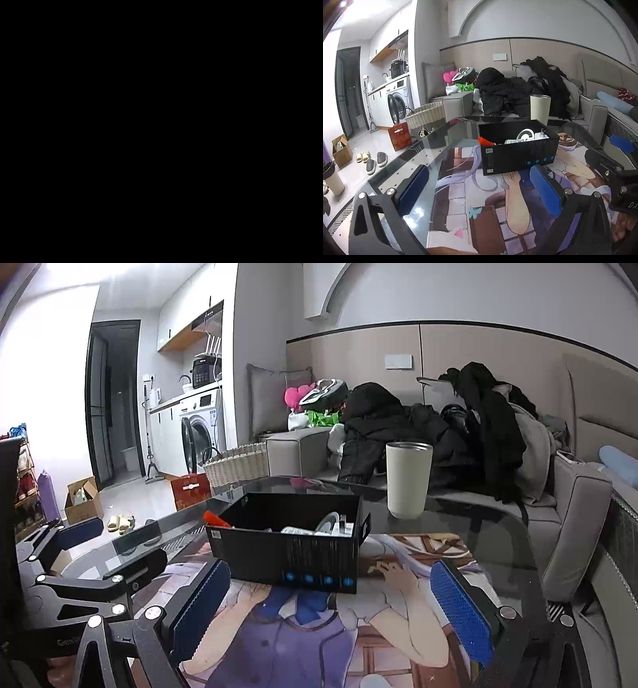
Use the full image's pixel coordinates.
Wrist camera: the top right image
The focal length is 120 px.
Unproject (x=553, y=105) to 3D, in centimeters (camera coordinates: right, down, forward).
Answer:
(56.5, -19.1, 78.8)

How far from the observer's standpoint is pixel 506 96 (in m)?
0.990

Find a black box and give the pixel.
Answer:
[520, 155]

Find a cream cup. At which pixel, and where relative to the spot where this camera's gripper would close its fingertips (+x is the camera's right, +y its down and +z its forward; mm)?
[540, 109], offset (227, -115, 278)

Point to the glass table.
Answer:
(433, 149)

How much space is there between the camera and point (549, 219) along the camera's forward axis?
0.128 metres

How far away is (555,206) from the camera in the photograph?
0.182 ft

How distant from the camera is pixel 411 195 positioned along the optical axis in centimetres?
6.8

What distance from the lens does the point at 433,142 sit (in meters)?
0.421

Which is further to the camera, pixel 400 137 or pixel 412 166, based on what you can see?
pixel 400 137

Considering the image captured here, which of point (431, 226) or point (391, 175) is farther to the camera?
point (391, 175)

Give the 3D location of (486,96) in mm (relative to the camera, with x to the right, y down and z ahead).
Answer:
(57, -308, 1052)

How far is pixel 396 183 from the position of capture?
0.230 metres

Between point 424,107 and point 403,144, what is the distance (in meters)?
0.538

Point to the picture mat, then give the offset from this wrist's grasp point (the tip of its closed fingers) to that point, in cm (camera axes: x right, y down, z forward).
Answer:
(460,196), offset (-3.5, 8.9, 7.0)

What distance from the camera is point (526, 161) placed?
0.800 feet

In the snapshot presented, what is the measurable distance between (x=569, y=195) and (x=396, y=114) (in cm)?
167.9

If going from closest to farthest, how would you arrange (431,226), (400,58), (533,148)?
(431,226), (533,148), (400,58)

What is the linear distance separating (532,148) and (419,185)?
0.217m

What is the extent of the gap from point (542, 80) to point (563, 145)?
0.750 m

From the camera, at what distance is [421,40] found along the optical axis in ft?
3.606
